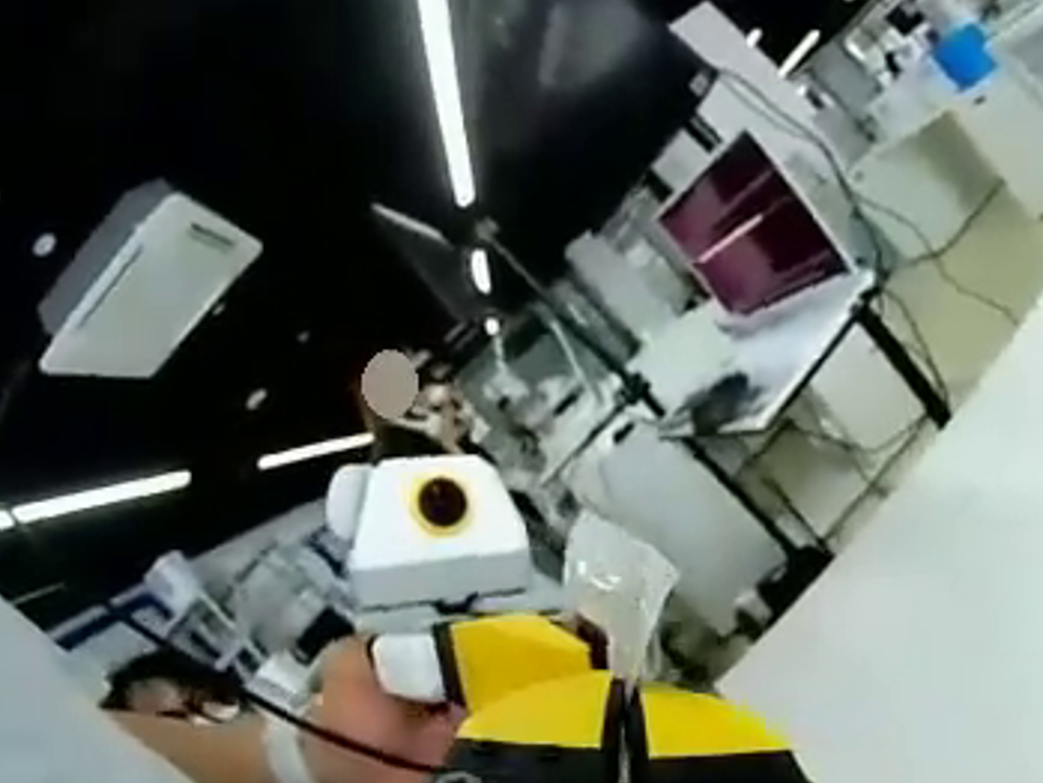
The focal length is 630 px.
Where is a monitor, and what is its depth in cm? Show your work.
Pixel: (742, 225)
Edge pixels: (702, 173), (794, 295)
Apparent size = √((794 − 702)² + (295 − 173)²) = 153 px
Actual size ≈ 20.9 cm
Depth = focal length × actual size / apparent size = 630 × 20.9 / 153 = 86.1 cm
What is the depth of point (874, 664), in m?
0.396
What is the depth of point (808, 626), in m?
0.500
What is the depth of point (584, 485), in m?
1.829
